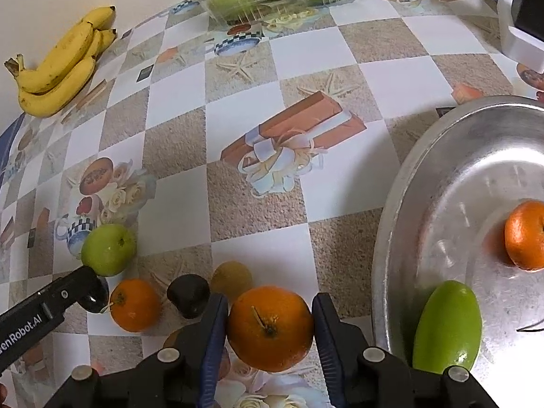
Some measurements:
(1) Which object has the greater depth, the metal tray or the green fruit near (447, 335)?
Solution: The more distant is the metal tray.
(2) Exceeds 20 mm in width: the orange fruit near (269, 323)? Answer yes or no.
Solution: yes
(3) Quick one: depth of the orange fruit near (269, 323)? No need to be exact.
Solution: 102 mm.
